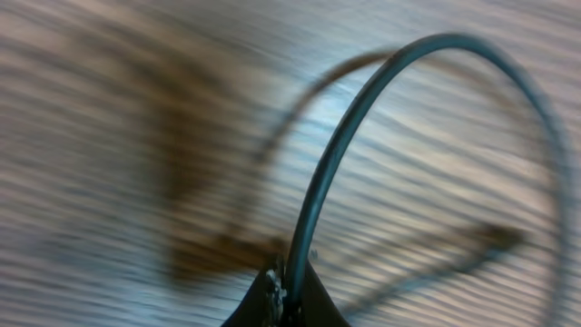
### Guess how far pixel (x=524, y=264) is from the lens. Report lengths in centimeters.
Roughly 12 cm.

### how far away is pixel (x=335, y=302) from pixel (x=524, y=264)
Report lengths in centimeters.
Estimated: 8 cm.

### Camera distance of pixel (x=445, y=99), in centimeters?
Depth: 10 cm.

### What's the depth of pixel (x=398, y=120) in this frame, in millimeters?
Close to 102 mm.

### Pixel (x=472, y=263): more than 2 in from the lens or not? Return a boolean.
true

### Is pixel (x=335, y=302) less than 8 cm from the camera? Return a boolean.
false

